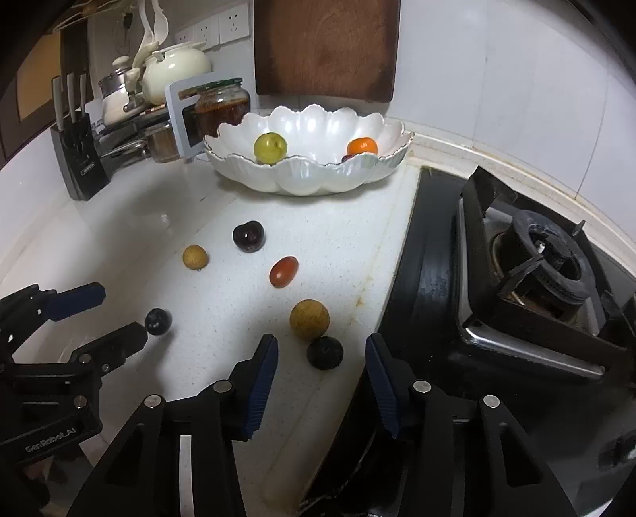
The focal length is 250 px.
<question>Determine whether the bowl at (310, 175) is positioned at a distance of less than 8.7 cm from the camera. Yes or no?</question>
<answer>no</answer>
<question>If I drew a straight line from the bowl at (310, 175) to the dark berry at (325, 353), how long would it be?</question>
<answer>16 cm</answer>
<question>Give me the range from the camera to the surface at (421, 158).</question>
<answer>38 cm</answer>
<question>The longan at (309, 319) — depth?</question>
<answer>15 cm</answer>
<question>I need to know which is nearer the camera, the surface at (177, 350) or the surface at (382, 268).</question>
<answer>the surface at (177, 350)</answer>
